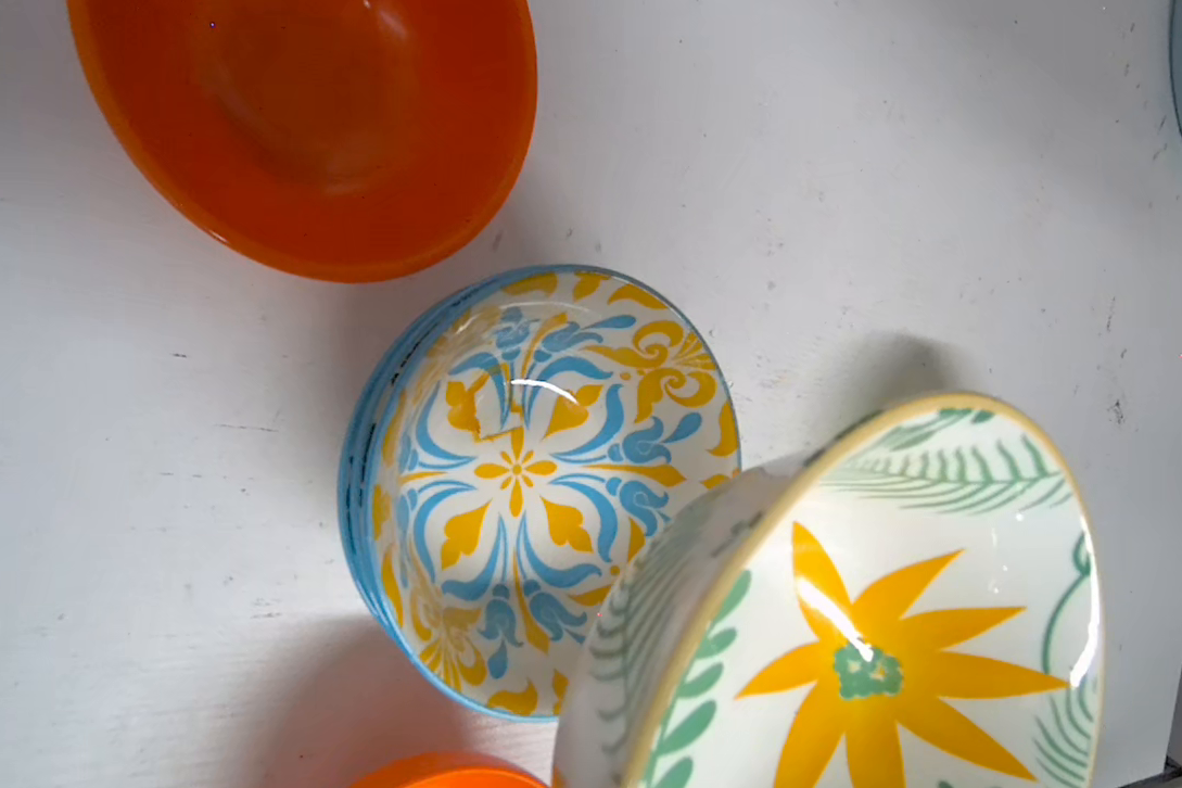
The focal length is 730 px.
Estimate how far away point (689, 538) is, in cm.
9.8
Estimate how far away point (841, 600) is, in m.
0.156
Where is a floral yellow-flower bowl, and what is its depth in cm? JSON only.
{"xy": [542, 423], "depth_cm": 24.4}
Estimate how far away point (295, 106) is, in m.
0.219
